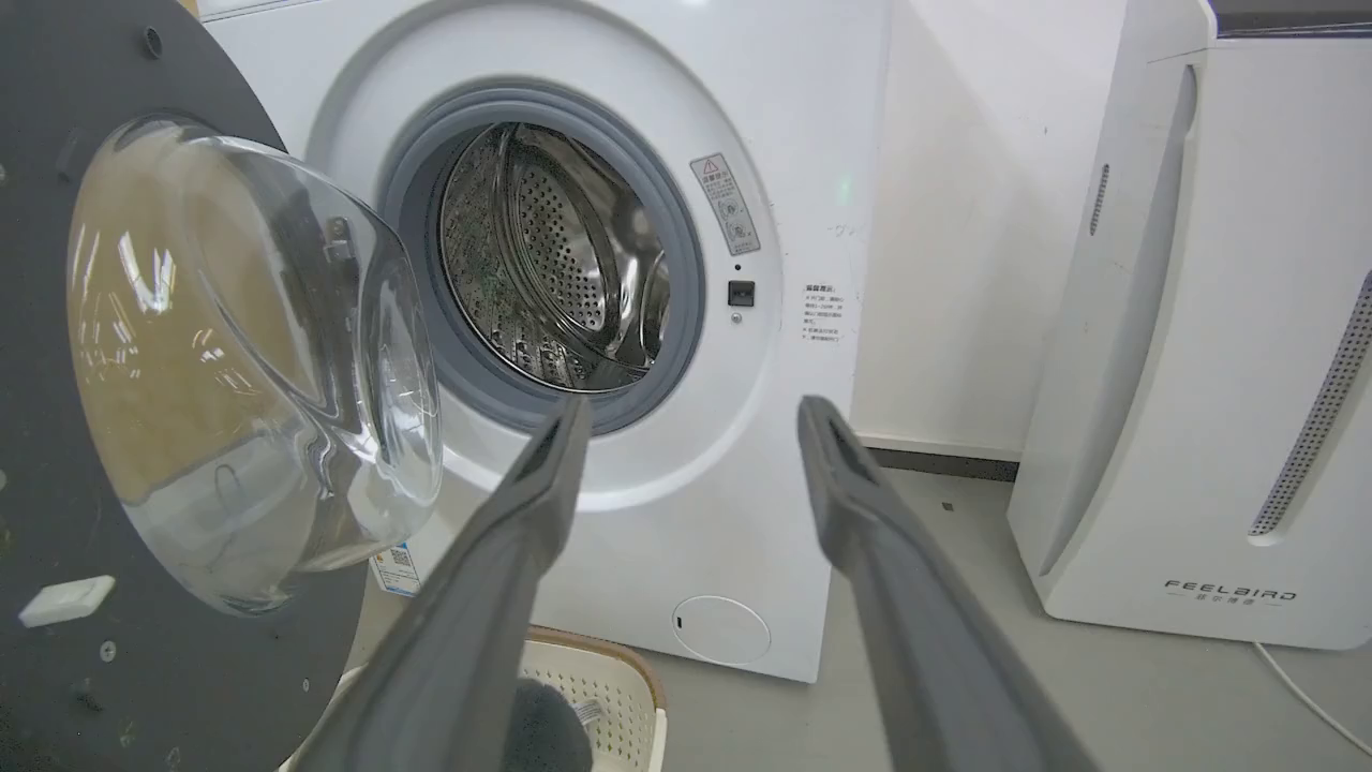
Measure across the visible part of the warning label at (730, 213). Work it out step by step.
Physical span ≈ 7.9 cm
Edge pixels: (705, 157), (748, 251)
Span in pixels = sqrt((748 - 705)^2 + (251 - 157)^2) = 103 px
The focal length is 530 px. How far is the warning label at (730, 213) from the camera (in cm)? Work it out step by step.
Distance = focal length * physical span / span in pixels = 530 * 7.9 / 103 = 40.7 cm
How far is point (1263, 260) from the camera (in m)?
0.443
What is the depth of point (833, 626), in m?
0.698
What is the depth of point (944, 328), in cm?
87.6
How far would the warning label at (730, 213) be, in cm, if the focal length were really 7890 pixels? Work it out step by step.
Distance = focal length * physical span / span in pixels = 7890 * 7.9 / 103 = 605.2 cm
